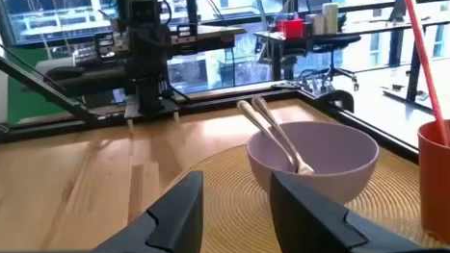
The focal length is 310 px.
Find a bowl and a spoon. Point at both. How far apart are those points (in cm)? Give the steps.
Bowl: pixel (336, 148), depth ≈ 41.0 cm
Spoon: pixel (245, 108), depth ≈ 42.6 cm
Difference in the image plane ≈ 13.0 cm
Depth difference = 42.6 − 41.0 = 1.6 cm
Distance = √(difference in the image plane² + depth difference²) = √(13.0² + 1.6²) = 13.1 cm
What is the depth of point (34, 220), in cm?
39.9
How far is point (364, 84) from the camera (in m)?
3.624
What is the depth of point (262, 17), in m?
3.483
